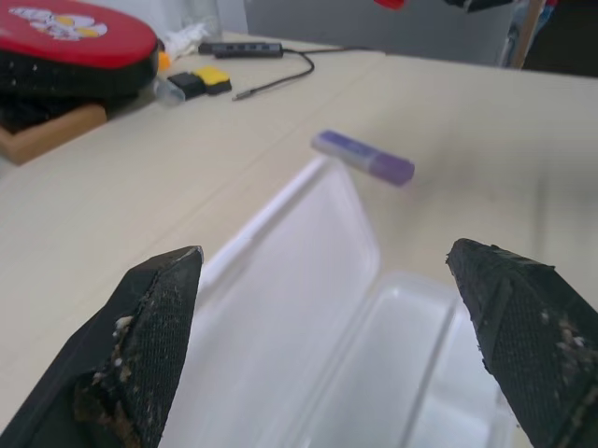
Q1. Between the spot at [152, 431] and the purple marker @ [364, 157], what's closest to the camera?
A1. The spot at [152, 431]

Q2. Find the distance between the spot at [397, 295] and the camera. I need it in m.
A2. ~0.245 metres

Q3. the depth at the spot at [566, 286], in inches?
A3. ~2.7 inches

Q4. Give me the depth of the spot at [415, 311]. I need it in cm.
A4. ~23.5 centimetres

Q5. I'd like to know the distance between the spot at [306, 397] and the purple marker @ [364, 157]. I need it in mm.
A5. ~235 millimetres

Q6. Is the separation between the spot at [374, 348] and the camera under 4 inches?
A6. No

